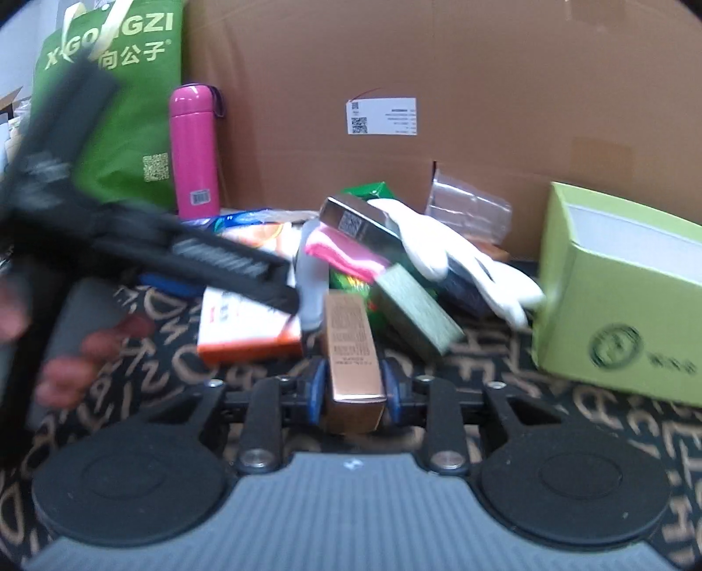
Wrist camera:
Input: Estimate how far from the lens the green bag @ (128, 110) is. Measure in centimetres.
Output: 35.2
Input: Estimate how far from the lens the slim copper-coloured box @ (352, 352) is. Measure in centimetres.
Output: 13.1
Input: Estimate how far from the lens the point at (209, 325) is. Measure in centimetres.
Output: 19.6
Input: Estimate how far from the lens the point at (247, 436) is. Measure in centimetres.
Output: 6.4
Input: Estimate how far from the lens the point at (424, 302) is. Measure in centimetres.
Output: 19.6
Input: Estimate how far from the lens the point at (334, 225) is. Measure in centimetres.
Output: 24.8
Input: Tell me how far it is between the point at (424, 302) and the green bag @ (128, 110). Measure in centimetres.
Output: 49.3
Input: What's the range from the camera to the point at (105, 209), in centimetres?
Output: 9.6
